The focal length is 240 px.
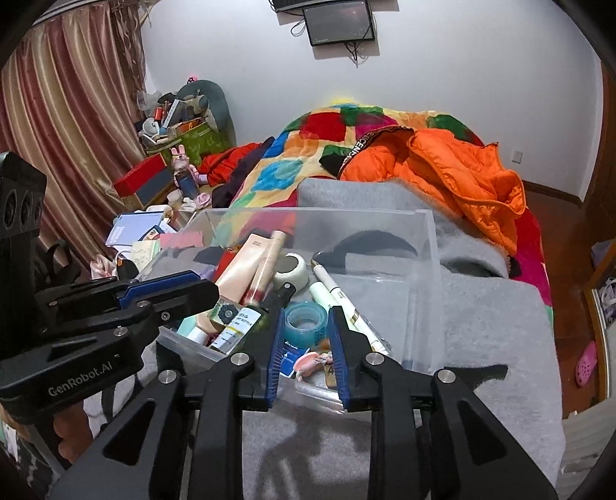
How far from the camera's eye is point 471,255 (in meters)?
0.281

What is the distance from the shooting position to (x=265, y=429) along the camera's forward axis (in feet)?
0.463

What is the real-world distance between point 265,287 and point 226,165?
1.051 m

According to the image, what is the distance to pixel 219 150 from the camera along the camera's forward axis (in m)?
1.640

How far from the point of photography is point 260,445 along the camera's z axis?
5.17 inches

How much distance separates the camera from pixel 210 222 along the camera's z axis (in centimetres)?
28.2

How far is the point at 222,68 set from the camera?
4.224ft

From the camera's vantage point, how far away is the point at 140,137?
1.452 m

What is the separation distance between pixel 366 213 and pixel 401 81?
1.504 meters

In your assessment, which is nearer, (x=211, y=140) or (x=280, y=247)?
(x=280, y=247)

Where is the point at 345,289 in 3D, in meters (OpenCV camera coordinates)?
(0.042, 0.034, 0.233)

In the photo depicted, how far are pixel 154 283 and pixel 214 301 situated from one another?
4.3 centimetres

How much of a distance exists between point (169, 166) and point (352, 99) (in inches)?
47.86

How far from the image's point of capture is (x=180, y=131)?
1364mm

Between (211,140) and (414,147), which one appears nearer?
(414,147)

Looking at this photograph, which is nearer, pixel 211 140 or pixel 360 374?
pixel 360 374

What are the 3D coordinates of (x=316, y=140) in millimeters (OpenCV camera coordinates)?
(41, -351, 671)

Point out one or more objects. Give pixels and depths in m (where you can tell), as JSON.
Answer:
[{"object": "orange jacket", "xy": [458, 169], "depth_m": 0.308}, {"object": "teal tape roll", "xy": [306, 319], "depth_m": 0.190}, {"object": "pump bottle", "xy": [241, 327], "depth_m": 0.169}, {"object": "grey blanket", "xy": [497, 327], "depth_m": 0.152}, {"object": "clear plastic box", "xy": [427, 246]}]
